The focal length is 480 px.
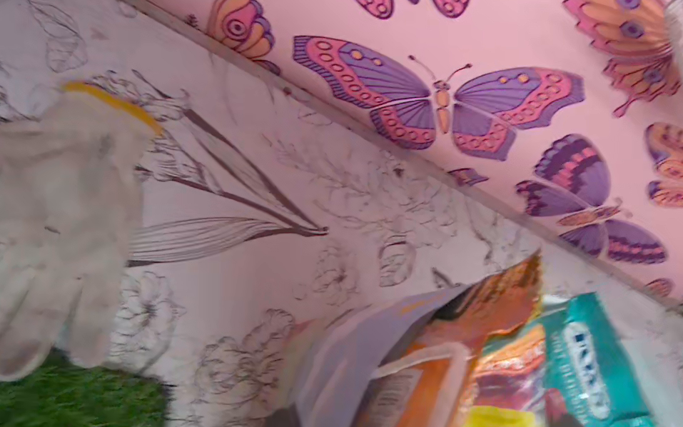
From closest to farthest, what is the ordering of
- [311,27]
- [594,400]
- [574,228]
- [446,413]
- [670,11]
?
1. [446,413]
2. [594,400]
3. [670,11]
4. [311,27]
5. [574,228]

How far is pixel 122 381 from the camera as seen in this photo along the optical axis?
14.87 inches

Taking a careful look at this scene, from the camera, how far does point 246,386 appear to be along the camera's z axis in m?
0.425

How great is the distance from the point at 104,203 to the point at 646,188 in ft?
2.146

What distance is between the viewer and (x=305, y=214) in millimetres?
509

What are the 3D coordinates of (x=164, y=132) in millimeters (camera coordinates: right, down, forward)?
(-155, -71, 465)

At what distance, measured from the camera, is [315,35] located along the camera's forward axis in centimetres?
52.2

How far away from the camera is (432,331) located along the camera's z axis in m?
0.194

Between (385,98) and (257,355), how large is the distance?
1.001ft

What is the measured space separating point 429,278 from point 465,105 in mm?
199

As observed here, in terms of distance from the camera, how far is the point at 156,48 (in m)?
0.491

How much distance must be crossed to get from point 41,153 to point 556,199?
2.016ft

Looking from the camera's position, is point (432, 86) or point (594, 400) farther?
point (432, 86)

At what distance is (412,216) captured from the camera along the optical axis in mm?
582

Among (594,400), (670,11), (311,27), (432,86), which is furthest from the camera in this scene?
(432,86)

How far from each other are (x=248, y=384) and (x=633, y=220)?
60.6 cm

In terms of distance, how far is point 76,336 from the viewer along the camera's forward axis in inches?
14.68

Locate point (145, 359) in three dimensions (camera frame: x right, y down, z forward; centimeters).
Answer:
(-13.9, 9.8, 39.8)

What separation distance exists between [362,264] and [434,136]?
0.199 metres

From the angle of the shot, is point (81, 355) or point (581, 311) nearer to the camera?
point (581, 311)

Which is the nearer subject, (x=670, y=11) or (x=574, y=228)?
(x=670, y=11)

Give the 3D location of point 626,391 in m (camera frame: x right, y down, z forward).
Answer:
(0.130, 0.076, 0.208)

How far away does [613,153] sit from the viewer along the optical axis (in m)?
0.587
